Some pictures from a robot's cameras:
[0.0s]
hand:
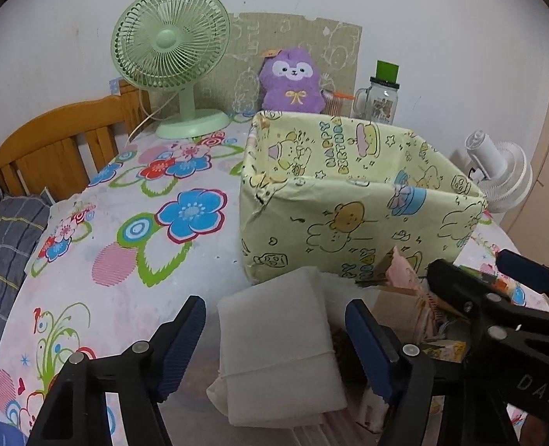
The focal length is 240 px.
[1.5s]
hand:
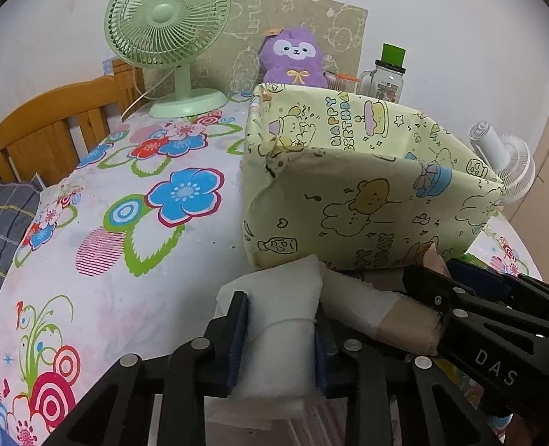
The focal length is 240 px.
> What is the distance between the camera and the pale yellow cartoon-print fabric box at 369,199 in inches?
approximately 4.6 inches
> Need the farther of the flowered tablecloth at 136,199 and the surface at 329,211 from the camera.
the flowered tablecloth at 136,199
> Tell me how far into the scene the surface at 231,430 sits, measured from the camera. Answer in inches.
approximately 3.7 inches
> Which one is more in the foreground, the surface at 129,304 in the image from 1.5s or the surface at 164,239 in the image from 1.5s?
the surface at 129,304 in the image from 1.5s
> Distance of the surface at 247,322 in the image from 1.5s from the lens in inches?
approximately 3.8 inches
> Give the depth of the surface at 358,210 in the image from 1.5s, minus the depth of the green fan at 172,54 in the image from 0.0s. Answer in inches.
-7.1 inches
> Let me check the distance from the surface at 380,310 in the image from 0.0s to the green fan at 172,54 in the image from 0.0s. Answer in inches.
approximately 17.5 inches
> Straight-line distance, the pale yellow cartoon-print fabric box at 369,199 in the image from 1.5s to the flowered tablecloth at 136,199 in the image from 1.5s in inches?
approximately 8.8 inches
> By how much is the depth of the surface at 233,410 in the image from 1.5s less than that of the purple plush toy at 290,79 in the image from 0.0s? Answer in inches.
14.9 inches
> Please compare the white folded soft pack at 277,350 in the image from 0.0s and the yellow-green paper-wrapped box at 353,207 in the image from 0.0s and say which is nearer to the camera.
the white folded soft pack
